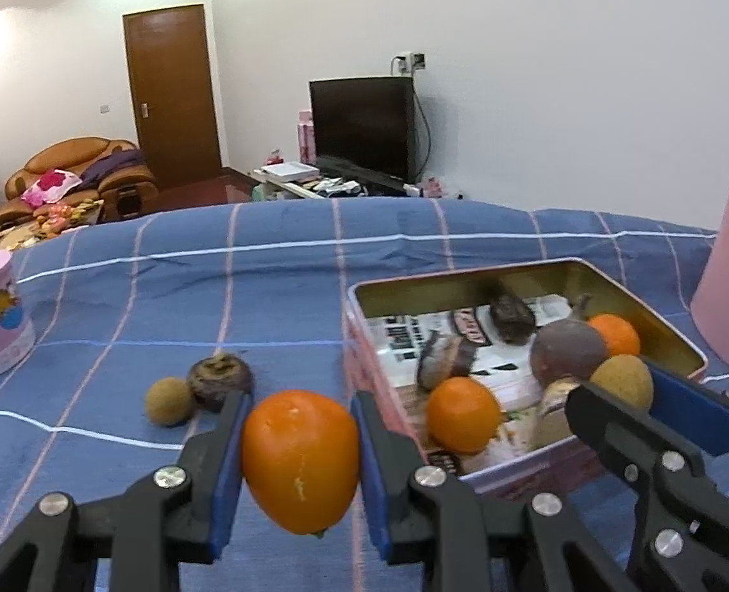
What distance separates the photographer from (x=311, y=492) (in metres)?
0.087

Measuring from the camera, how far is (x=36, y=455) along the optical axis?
0.506 feet

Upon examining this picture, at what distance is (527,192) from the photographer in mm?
1260

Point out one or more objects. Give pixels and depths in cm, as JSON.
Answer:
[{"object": "orange", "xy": [300, 459], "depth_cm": 8.9}]

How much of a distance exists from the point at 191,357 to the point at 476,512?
230mm

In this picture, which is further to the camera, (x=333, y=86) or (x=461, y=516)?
(x=333, y=86)

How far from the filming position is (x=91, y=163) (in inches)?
110.20

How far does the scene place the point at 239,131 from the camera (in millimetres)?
3484

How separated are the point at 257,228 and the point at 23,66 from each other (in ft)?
14.207

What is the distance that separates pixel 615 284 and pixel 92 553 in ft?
1.042

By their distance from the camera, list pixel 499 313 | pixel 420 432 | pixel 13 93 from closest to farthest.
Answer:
pixel 420 432
pixel 499 313
pixel 13 93

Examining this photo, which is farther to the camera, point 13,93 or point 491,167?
point 13,93

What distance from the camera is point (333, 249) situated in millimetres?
312

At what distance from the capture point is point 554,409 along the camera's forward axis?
17.4 centimetres

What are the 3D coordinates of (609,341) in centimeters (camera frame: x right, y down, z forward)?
(15.9, 2.7, 21.5)

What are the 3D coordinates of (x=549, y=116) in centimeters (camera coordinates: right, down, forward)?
(62.1, -57.3, 108.2)

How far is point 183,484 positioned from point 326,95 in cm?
203.8

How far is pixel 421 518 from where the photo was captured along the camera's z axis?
0.072 metres
